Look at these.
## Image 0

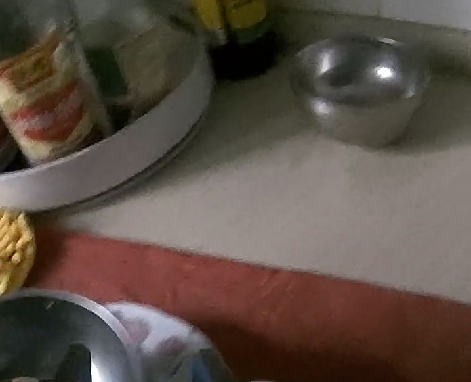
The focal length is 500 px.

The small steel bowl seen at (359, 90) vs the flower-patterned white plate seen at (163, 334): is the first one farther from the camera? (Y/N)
Y.
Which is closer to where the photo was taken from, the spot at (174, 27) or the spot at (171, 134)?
The spot at (171, 134).
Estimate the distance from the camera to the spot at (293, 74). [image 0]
~401 mm.
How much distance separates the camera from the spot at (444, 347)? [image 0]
~274 mm.
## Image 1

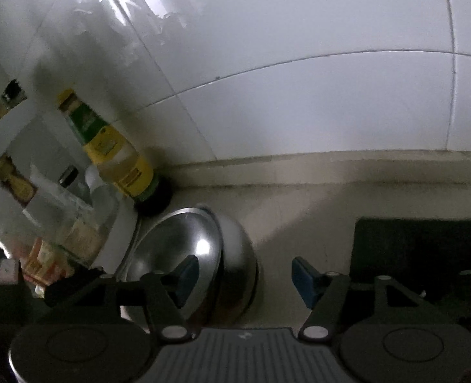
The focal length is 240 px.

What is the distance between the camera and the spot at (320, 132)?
~274 mm.
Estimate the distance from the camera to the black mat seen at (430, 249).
~179 mm.
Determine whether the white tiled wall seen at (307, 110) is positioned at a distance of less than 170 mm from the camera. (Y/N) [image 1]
N.
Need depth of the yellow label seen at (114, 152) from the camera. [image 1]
~334 mm.
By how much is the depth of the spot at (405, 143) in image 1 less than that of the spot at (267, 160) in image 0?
181 mm.
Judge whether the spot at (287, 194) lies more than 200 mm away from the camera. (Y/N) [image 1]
Y.
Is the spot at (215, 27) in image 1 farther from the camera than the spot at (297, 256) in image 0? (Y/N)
N.
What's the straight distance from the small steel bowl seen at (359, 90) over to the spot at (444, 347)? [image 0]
~222 mm.
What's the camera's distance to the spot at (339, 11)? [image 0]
~494 mm.
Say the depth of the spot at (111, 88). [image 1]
~319 mm.
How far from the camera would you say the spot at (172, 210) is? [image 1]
~413 mm.
